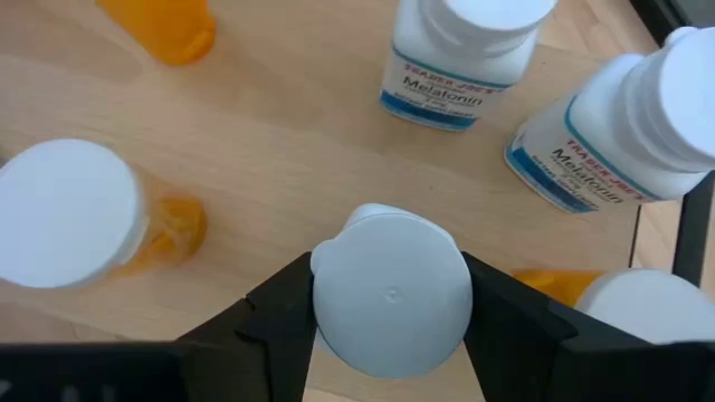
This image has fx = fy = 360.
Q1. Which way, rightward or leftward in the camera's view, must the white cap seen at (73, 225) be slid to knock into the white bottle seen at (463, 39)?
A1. Rightward

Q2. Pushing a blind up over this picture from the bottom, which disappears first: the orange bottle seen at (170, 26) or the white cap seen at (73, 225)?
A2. The white cap

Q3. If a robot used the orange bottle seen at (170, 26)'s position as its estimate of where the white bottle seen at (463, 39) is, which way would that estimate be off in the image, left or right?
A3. Left

